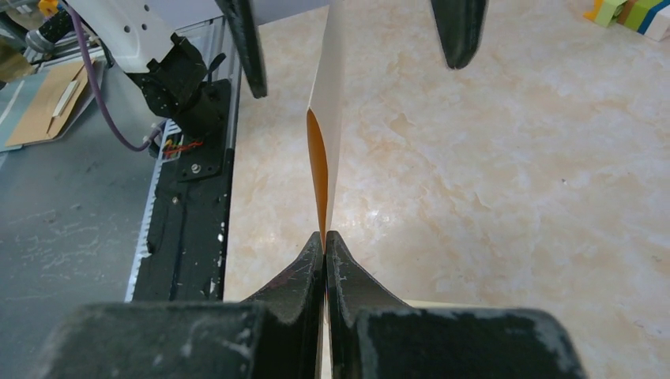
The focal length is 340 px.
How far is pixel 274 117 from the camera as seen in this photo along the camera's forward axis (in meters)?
0.52

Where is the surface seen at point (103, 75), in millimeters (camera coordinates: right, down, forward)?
(-477, -240, 694)

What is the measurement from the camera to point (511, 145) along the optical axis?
1.320 feet

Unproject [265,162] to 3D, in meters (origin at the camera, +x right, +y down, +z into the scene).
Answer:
(-0.099, -0.042, 0.483)

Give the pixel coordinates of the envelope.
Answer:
[328,95]

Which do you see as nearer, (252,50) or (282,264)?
(252,50)

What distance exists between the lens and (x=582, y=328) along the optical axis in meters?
0.30

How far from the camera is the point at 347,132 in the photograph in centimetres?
47.3

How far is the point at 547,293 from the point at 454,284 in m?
0.08

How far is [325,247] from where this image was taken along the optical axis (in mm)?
125

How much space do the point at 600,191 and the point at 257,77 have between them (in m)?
0.39

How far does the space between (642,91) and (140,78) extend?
1.963ft

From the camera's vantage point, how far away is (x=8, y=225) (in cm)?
53.9

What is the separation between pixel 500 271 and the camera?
1.109 ft

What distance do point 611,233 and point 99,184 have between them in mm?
678

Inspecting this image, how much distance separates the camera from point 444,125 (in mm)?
439

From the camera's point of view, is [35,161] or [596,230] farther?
[35,161]

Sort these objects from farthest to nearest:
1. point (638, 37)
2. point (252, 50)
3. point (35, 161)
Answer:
point (35, 161)
point (638, 37)
point (252, 50)
